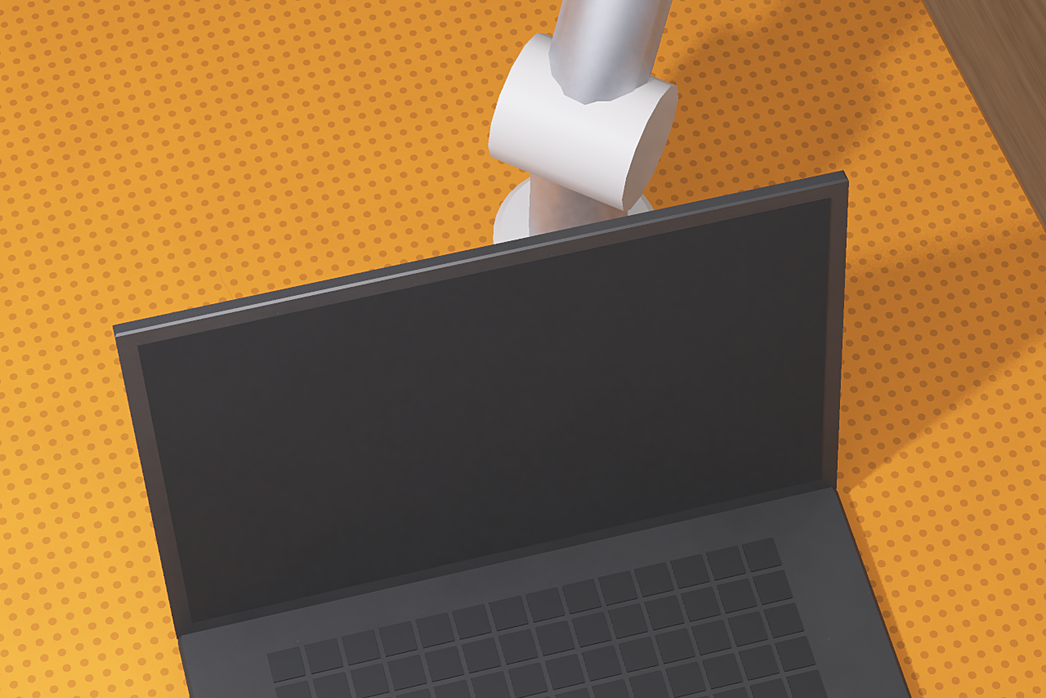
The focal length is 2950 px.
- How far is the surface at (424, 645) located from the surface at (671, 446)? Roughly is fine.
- Approximately 16 cm.
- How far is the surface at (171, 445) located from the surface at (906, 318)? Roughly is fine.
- Approximately 43 cm.
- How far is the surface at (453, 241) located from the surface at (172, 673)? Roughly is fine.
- Approximately 29 cm.
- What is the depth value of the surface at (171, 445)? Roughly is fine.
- I'd estimate 138 cm.
